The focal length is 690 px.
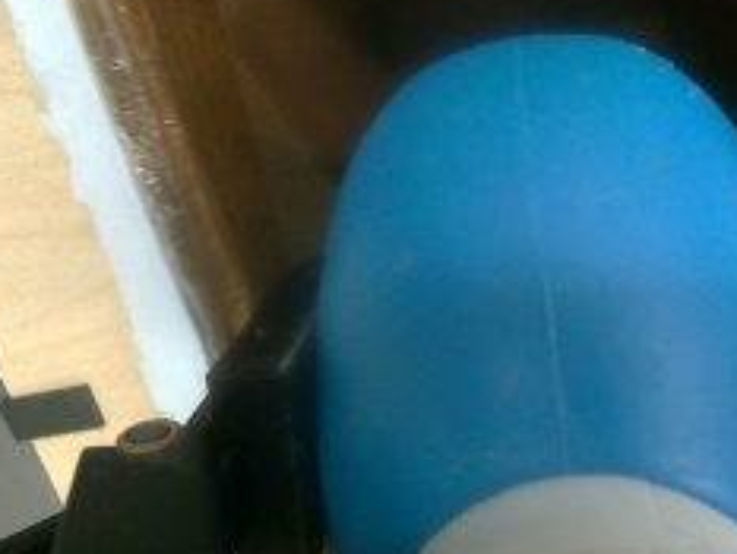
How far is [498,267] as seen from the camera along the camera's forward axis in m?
0.071

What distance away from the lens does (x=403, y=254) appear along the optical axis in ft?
0.249

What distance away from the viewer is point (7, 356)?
1.081ft

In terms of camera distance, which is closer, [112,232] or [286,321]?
[286,321]

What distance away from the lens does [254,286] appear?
0.083 metres

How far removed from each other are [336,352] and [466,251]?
0.019 meters

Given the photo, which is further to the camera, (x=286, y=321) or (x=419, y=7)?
(x=419, y=7)

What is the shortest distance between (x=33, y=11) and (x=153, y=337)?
0.125m

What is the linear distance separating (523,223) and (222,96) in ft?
0.160

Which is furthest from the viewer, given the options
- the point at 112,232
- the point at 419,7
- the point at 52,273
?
the point at 52,273

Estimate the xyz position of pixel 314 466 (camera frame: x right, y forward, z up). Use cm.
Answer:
(-0.6, 8.0, -2.2)

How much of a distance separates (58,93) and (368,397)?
235 mm

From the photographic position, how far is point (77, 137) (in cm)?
27.1

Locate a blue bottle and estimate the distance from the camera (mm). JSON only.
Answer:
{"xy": [570, 314], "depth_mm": 68}

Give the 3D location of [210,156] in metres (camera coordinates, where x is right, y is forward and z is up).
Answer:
(-0.020, 0.092, 0.015)

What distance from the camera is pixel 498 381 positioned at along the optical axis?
68mm

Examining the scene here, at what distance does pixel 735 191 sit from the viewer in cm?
7.2

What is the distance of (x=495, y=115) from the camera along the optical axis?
78 mm
